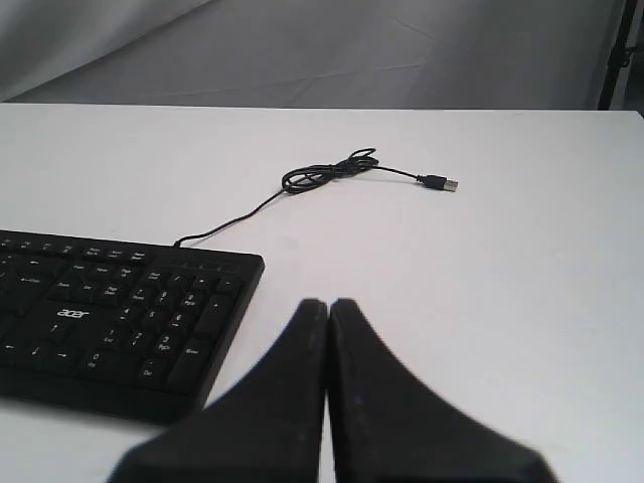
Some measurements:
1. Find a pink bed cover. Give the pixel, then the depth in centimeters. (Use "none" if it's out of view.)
none
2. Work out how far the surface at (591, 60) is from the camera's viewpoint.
101.9 centimetres
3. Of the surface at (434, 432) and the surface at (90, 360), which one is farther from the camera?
the surface at (90, 360)
